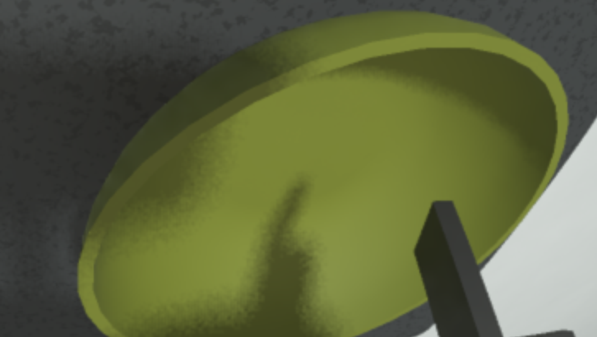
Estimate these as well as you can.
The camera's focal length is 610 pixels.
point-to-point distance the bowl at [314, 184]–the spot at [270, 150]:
0.02 metres
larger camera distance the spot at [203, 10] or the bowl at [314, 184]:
the bowl at [314, 184]
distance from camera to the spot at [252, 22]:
0.12 metres
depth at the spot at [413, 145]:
0.16 metres
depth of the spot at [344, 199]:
0.18 metres
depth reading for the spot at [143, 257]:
0.14 metres
